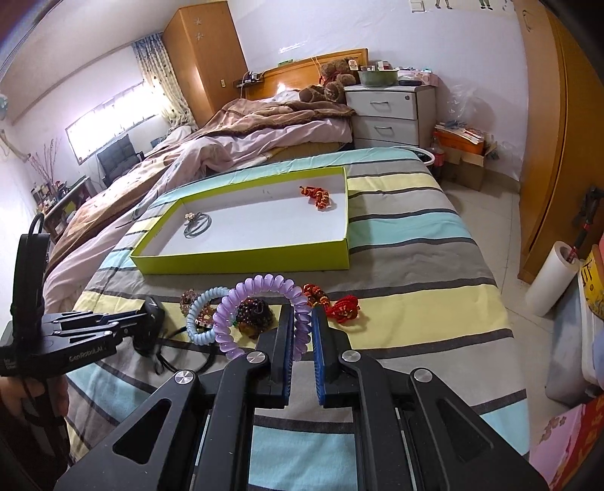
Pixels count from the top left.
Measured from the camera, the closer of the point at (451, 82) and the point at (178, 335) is the point at (178, 335).
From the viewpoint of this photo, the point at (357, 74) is 1083 millimeters away.
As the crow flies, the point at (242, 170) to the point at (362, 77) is 963 millimeters.
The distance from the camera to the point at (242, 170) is 439 millimeters.
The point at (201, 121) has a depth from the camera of 2215 millimeters.
